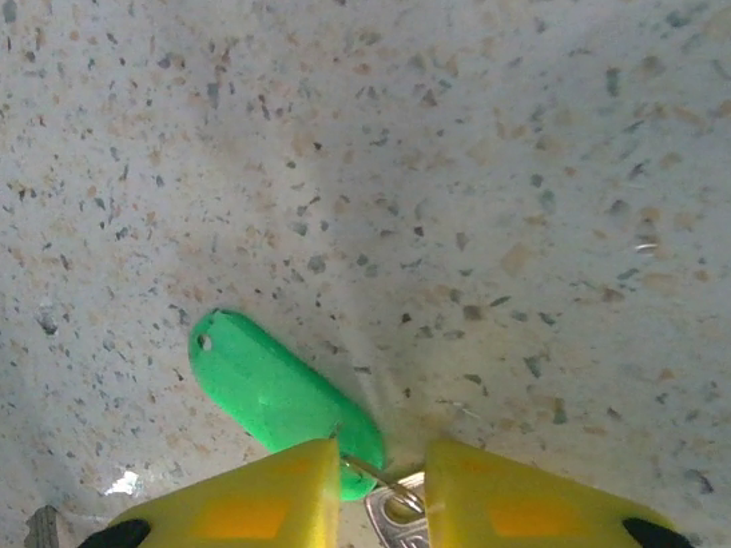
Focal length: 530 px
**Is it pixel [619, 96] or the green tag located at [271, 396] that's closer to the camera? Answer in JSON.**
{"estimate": "pixel [619, 96]"}

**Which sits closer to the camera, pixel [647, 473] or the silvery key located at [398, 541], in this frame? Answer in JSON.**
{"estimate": "pixel [647, 473]"}

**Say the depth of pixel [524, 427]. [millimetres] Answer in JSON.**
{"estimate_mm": 87}

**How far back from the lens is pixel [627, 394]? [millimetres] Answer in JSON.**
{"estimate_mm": 78}

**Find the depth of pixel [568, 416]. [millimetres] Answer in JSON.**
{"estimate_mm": 83}

